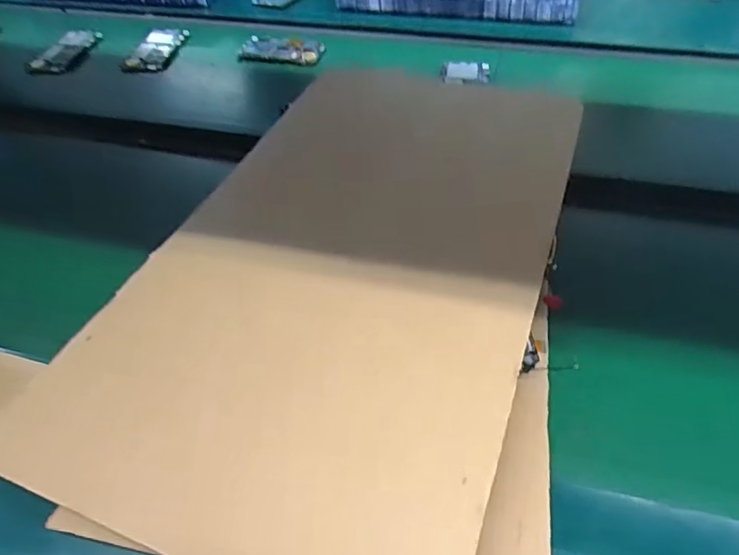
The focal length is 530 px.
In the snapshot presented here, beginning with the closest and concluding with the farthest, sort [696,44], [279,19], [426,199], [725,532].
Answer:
[725,532], [426,199], [279,19], [696,44]

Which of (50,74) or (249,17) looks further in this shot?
(249,17)

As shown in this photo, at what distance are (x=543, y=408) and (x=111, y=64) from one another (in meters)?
0.699

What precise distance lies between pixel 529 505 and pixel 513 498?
0.034 feet

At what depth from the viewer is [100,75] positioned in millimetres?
702

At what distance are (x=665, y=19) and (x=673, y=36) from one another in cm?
3.5

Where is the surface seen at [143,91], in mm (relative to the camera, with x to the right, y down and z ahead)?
(-295, -242, 689)

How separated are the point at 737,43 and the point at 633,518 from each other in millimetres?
999

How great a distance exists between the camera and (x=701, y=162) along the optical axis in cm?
72.1

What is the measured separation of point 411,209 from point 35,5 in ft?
2.526

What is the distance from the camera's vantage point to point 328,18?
835mm

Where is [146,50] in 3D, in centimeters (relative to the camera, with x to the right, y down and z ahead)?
(-31.3, -31.8, 74.0)

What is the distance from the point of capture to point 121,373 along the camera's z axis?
37.2cm

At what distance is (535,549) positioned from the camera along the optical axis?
1.005 feet

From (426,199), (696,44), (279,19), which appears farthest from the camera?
(696,44)

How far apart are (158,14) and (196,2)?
6.3 cm

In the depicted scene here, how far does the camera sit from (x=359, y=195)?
464 mm

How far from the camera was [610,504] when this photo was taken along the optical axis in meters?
0.325

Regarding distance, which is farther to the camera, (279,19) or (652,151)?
(279,19)

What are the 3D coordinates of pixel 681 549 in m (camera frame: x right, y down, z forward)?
(0.180, 0.157, 0.304)

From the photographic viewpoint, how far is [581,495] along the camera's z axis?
1.083 ft

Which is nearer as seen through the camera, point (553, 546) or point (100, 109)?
point (553, 546)

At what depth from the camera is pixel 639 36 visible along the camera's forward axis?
3.195ft
